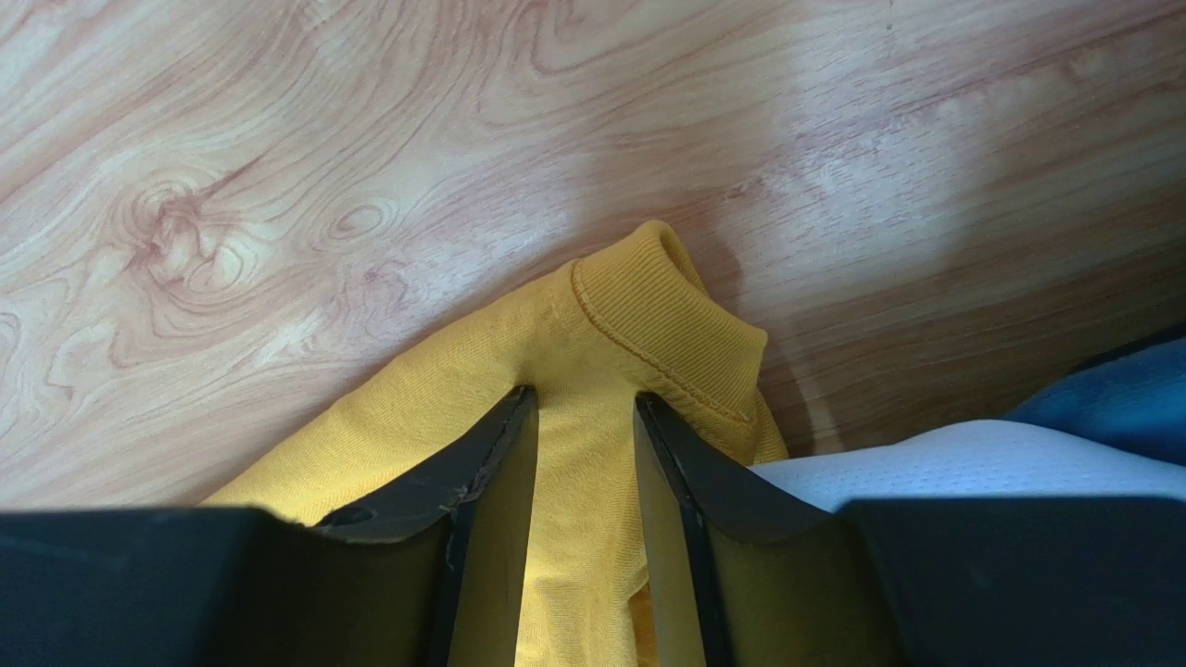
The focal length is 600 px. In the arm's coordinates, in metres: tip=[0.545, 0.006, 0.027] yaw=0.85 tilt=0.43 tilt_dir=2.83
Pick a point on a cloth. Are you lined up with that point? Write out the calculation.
Cloth: pixel (607, 332)
Going straight down, the gripper lands at: (583, 400)
Gap right in the image ~ 0.007 m
Gap up in the image ~ 0.026 m
Image right, in the arm's axes = (cos(yaw), sin(yaw)) = (cos(0.85), sin(0.85)) = (0.660, 0.751)
Image up, in the arm's axes = (-sin(yaw), cos(yaw)) = (-0.751, 0.660)
Move = gap right * image right + gap up * image up = 0.007 * (0.660, 0.751) + 0.026 * (-0.751, 0.660) = (-0.015, 0.022) m
Goal = tip + move = (0.545, 0.006) + (-0.015, 0.022) = (0.530, 0.028) m
Length of the move = sqrt((-0.015)**2 + 0.022**2) = 0.027 m
Lined up (within 0.02 m)? 0.027 >= 0.02, so no
